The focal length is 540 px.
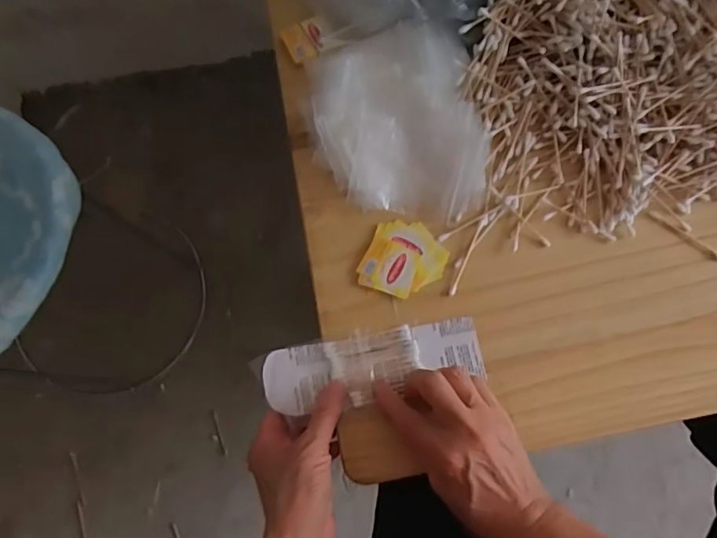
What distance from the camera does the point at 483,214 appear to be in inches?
18.01

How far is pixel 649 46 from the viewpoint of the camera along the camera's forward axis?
0.448 meters

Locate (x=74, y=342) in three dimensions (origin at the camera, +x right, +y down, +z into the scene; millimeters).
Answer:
(-479, 124, 920)

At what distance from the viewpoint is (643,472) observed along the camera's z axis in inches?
33.07

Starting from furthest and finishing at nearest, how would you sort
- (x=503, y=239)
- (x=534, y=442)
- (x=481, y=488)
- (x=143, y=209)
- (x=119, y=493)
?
1. (x=143, y=209)
2. (x=119, y=493)
3. (x=503, y=239)
4. (x=534, y=442)
5. (x=481, y=488)

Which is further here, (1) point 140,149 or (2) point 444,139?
(1) point 140,149

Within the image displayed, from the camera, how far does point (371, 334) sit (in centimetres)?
43.9

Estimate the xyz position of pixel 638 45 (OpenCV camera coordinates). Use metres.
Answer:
(0.234, -0.187, 0.442)

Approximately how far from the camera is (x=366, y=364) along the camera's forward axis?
431mm

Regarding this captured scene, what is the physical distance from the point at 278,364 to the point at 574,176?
11.69 inches

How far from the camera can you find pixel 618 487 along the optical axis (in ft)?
2.753

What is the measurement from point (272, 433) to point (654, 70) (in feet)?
1.422

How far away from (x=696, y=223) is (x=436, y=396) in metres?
0.277

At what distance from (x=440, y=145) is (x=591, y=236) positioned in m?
0.149

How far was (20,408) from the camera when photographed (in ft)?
2.974

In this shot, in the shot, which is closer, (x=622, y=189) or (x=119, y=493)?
(x=622, y=189)

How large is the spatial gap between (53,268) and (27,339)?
0.447m

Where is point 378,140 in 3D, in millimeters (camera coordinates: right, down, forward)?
(16, -107, 447)

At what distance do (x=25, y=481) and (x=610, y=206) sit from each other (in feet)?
3.194

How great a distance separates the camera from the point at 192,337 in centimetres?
93.6

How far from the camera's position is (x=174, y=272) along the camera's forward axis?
0.946 meters

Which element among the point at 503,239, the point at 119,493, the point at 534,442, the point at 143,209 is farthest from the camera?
the point at 143,209

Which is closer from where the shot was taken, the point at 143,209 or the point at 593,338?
the point at 593,338
